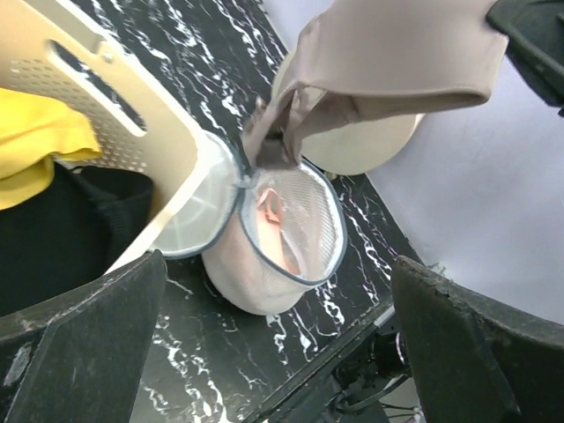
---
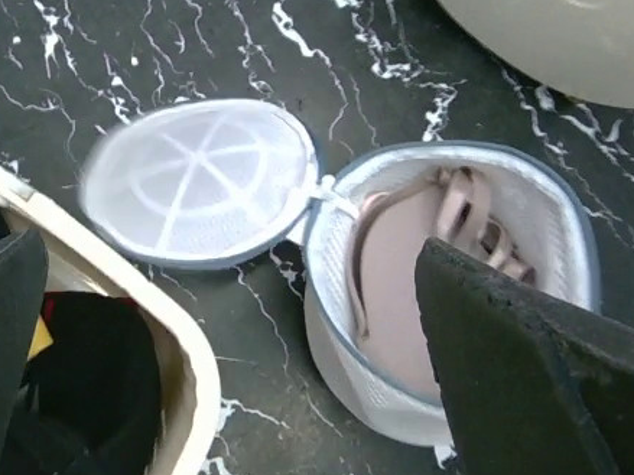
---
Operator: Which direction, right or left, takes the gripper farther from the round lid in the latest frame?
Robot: right
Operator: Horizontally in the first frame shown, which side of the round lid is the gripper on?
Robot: right
